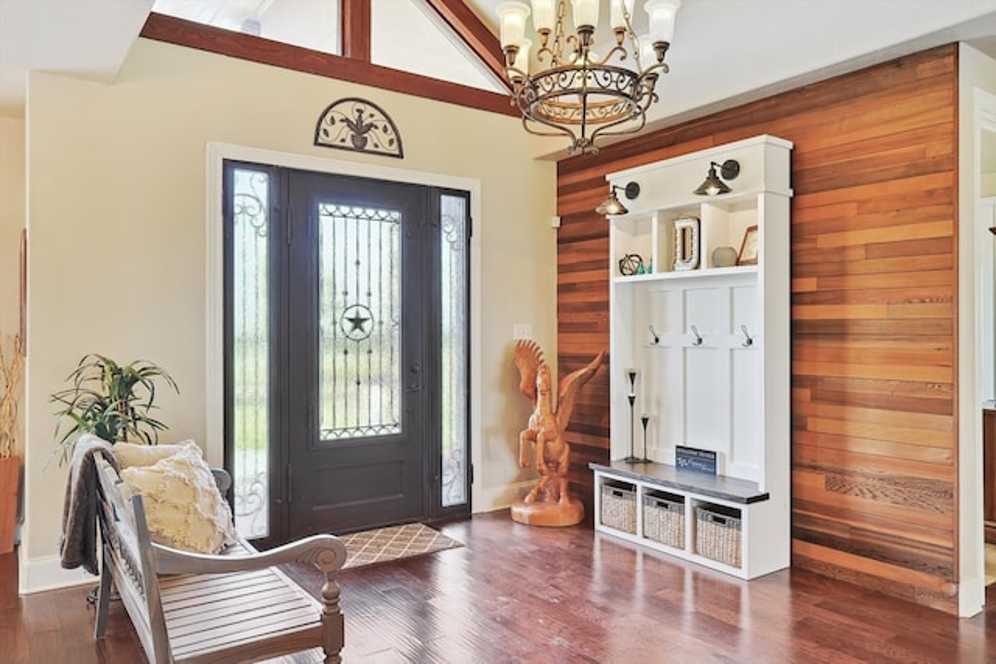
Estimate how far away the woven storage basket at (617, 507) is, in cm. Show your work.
Opposite edges: (618, 481), (619, 531)
Actual span ≈ 31.3 cm
Apparent span = sqrt((619 - 618)^2 + (531 - 481)^2) = 50 px
Focal length ≈ 720 px
Distance from the camera = focal length * actual span / apparent span = 720 * 31.3 / 50 = 450.7 cm
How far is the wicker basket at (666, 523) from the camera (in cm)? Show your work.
Opposite edges: (663, 491), (663, 544)
Actual span ≈ 31.3 cm
Apparent span = 544 - 491 = 53 px
Distance from the camera = focal length * actual span / apparent span = 720 * 31.3 / 53 = 425.2 cm
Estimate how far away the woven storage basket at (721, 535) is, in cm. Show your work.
Opposite edges: (718, 505), (718, 562)
Actual span ≈ 31.1 cm
Apparent span = 562 - 505 = 57 px
Distance from the camera = focal length * actual span / apparent span = 720 * 31.1 / 57 = 392.8 cm
